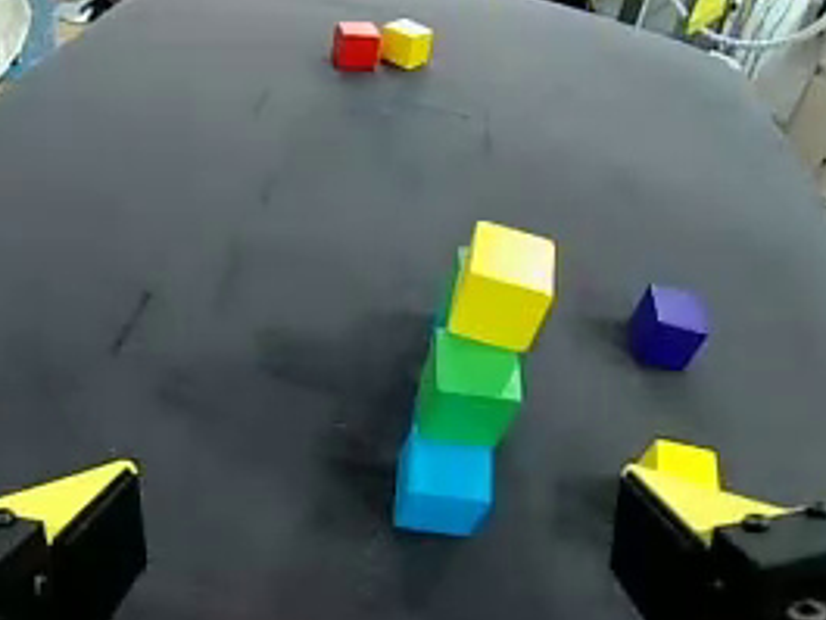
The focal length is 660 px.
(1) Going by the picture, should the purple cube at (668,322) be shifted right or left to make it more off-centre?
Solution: right
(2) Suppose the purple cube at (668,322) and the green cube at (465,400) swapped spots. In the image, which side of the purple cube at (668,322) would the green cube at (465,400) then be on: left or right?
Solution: right
